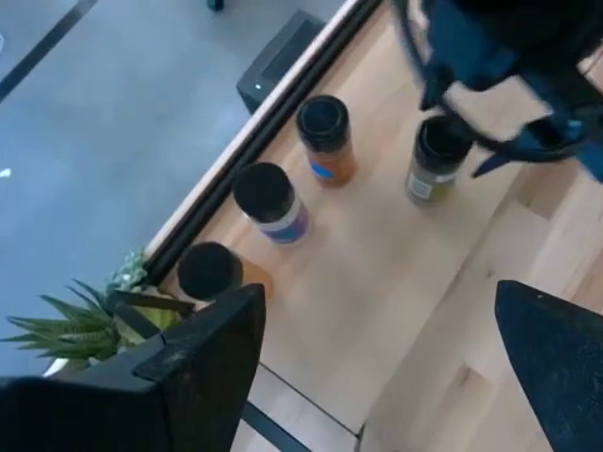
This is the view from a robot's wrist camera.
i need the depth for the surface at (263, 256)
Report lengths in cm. 41.6 cm
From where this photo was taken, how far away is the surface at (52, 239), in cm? 143.6 cm
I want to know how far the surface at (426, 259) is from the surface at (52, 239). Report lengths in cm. 141.8 cm
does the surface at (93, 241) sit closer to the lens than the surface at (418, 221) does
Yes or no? no
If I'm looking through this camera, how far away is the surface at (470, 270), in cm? 41.6 cm
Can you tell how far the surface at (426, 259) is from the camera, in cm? 38.5 cm
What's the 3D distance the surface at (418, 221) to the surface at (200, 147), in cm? 115.6 cm
